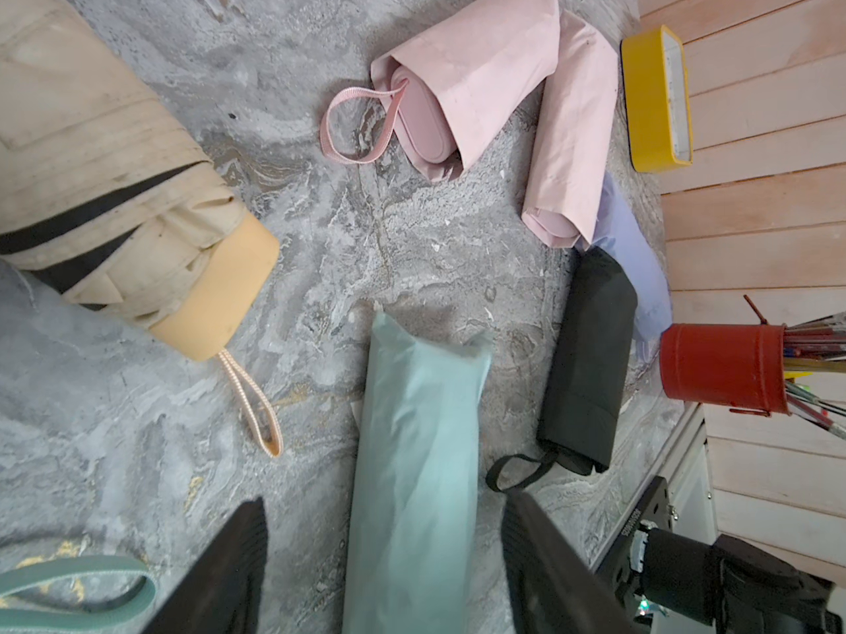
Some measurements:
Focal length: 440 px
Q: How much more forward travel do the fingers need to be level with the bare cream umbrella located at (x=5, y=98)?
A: About 47 mm.
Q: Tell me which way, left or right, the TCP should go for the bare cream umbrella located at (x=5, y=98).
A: Left.
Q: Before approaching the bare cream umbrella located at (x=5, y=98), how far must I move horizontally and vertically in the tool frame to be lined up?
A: Left 89 mm and up 73 mm.
